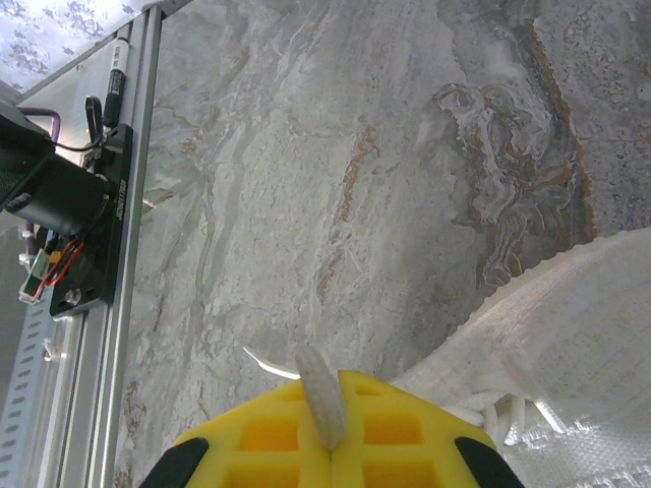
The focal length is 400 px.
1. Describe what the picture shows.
A yellow gripper holds a white cord-like piece above a grey marbled surface, with white mesh material on the right and a metal frame with a black device and wires on the left.
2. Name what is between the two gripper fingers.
A white cord-like piece
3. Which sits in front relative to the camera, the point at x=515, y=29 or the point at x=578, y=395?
point at x=578, y=395
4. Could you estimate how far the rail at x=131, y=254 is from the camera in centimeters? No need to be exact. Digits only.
34
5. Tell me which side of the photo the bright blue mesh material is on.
The mesh material is on the right, but it is white, not bright blue.
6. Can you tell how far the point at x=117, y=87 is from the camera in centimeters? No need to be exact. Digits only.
46
